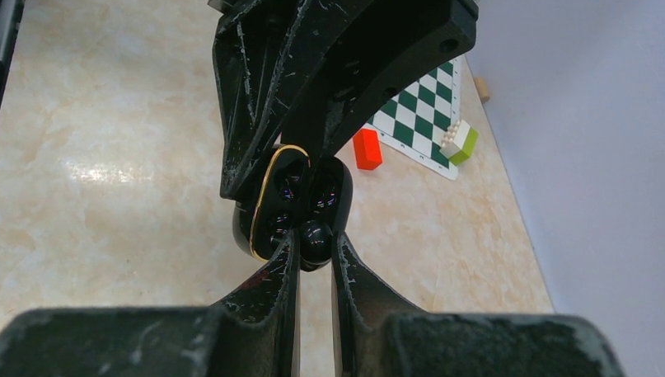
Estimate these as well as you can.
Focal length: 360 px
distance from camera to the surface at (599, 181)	54.9 cm.
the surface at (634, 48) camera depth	52.2 cm.
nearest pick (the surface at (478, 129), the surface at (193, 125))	The surface at (193, 125).
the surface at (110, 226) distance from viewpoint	31.7 cm.
